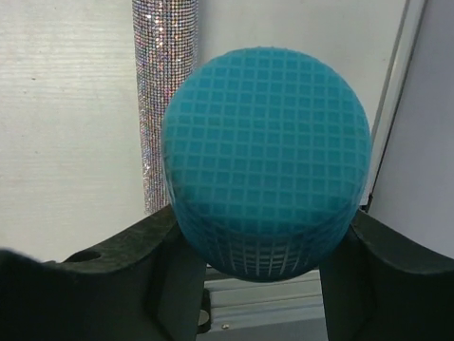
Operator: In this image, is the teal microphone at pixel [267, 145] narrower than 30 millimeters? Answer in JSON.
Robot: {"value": false}
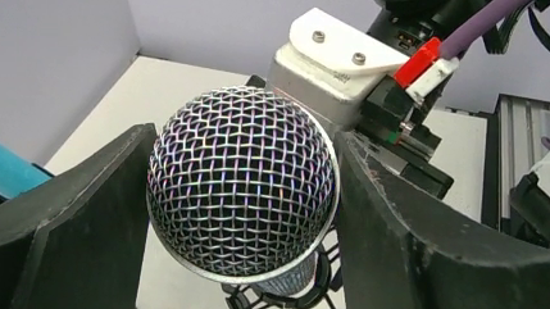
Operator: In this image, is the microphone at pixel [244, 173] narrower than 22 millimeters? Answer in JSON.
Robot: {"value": false}
